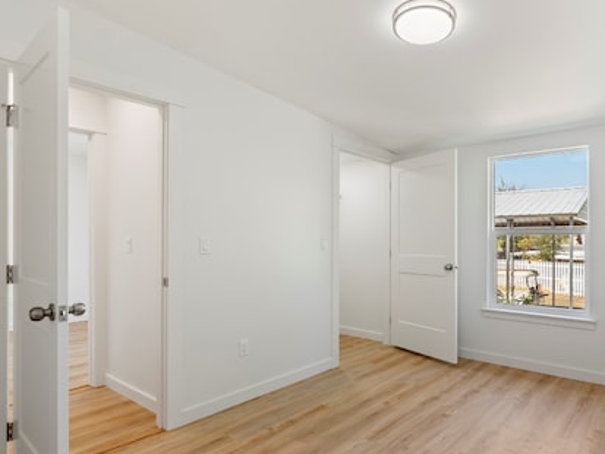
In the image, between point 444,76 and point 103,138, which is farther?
point 103,138

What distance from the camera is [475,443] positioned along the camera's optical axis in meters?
2.33

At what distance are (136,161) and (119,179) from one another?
0.30 metres

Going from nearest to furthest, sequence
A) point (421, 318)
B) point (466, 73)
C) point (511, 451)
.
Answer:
point (511, 451) → point (466, 73) → point (421, 318)

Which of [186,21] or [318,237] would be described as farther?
[318,237]

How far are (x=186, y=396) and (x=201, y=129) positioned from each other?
1773 mm

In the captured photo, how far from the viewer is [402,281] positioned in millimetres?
4407

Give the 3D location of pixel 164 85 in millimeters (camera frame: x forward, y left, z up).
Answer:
(2719, 836, 879)

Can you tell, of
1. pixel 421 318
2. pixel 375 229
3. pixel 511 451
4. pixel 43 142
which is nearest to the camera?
pixel 43 142

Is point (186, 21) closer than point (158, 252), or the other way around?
point (186, 21)

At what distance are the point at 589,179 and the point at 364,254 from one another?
8.37 feet

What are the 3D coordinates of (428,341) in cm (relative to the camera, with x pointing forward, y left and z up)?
(403, -129, -117)

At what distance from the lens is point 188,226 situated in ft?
9.32

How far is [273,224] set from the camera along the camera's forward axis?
3368 millimetres

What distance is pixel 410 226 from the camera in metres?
4.29

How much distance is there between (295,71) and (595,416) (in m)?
3.15

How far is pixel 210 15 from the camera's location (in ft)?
7.78

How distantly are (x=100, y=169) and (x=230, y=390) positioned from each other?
2060 millimetres

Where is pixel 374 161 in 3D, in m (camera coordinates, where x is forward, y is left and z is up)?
(4.70, -0.85, 0.75)

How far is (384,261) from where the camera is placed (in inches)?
187

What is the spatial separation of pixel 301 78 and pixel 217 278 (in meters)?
1.55

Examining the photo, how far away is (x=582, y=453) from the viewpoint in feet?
6.99

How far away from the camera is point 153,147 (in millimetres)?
3098
